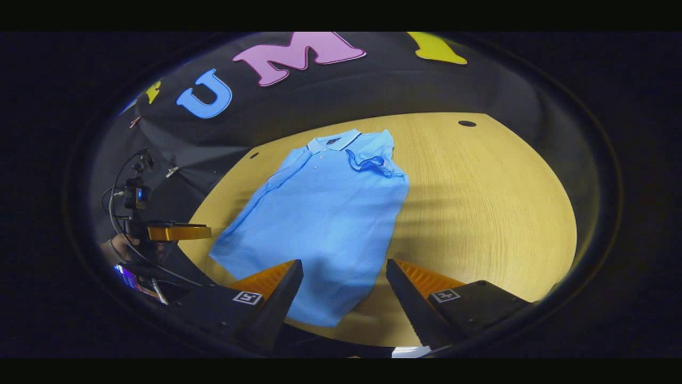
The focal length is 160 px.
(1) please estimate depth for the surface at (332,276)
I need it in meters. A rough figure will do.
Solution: 0.20 meters.
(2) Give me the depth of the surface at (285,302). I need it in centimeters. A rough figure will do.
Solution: 9 centimeters.
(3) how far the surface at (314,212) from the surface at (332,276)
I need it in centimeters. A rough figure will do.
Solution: 14 centimeters.
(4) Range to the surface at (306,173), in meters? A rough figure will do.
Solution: 0.39 meters.
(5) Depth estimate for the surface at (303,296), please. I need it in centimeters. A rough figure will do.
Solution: 19 centimeters.
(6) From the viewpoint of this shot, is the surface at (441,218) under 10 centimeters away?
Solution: No.
